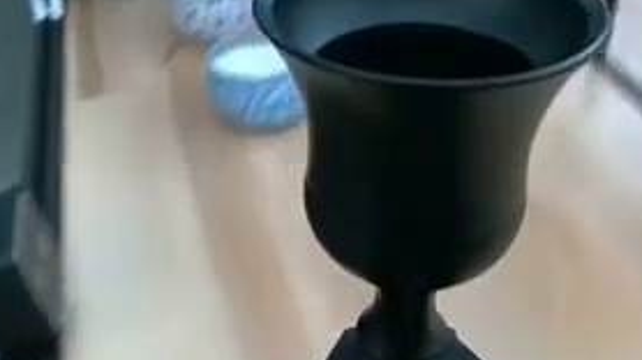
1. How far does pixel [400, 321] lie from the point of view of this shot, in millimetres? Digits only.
98
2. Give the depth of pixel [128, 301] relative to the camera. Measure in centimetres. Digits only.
32.2
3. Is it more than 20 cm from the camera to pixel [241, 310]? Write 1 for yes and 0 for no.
1
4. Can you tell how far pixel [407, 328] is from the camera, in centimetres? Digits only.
9.8
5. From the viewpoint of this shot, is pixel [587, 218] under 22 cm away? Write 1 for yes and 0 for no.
0
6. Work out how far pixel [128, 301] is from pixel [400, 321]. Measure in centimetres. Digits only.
24.4
